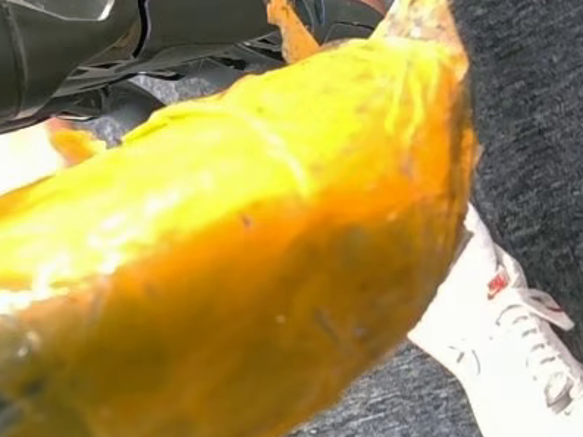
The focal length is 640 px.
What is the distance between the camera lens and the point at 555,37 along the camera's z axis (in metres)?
0.604

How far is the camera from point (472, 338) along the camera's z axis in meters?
0.462

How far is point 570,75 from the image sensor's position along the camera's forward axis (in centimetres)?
58.9

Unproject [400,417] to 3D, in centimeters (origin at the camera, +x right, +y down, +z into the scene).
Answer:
(9.4, 17.6, 56.0)

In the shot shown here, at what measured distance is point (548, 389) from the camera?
1.449 ft

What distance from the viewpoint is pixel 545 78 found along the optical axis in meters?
0.598

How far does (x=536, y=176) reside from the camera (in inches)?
22.65

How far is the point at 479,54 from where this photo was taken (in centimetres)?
63.0

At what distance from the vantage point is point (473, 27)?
642 millimetres

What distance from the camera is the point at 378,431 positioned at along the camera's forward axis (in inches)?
22.21
